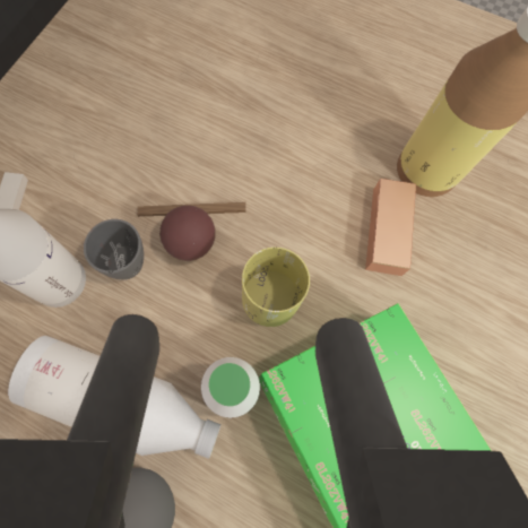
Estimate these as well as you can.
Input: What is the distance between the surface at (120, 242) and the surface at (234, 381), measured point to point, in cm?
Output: 22.2
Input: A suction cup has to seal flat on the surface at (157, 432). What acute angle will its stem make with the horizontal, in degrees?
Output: 57
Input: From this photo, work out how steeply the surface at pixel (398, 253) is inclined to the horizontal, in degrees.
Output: 0
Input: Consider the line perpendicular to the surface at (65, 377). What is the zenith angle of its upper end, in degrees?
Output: 11
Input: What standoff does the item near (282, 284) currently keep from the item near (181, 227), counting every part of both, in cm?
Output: 4.7
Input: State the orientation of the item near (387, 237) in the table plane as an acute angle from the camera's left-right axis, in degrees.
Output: 81
